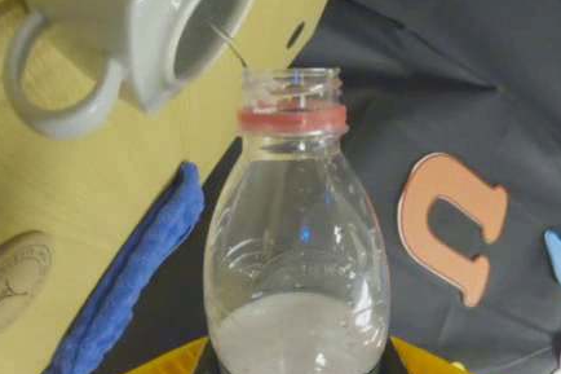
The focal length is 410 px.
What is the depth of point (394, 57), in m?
1.161
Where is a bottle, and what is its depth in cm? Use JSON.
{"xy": [295, 246], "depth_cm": 10.8}
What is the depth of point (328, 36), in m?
1.083
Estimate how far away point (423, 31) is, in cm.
119.7
